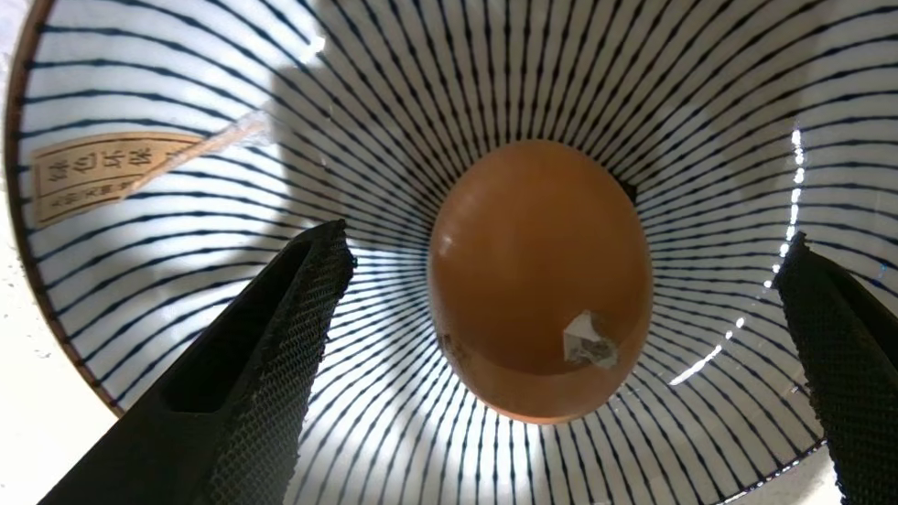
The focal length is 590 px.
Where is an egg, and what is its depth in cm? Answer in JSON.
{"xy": [539, 278], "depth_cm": 9.7}
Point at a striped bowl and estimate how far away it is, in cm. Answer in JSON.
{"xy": [882, 91], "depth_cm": 11.4}
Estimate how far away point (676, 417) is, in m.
0.171
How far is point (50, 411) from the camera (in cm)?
17.2
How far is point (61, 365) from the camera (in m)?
0.161
